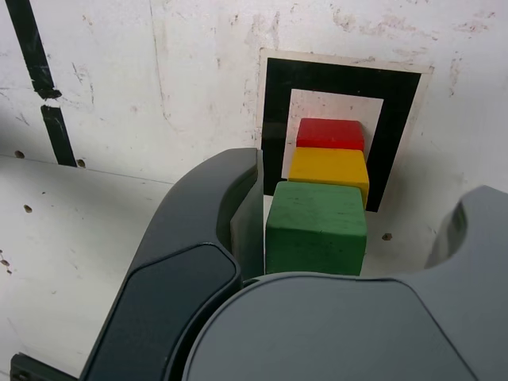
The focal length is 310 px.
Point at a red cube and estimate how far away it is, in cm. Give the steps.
Pixel: (316, 132)
Endpoints: (298, 131), (362, 136)
Size in pixels = √((362 − 298)² + (136 − 131)²) = 64 px
Physical size ≈ 3.8 cm
Depth = focal length × physical size / size in pixels = 310 × 3.8 / 64 = 18.4 cm
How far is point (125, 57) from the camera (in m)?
0.222
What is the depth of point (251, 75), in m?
0.210
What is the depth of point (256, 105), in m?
0.220
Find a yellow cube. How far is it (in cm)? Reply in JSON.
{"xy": [321, 166], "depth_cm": 16.1}
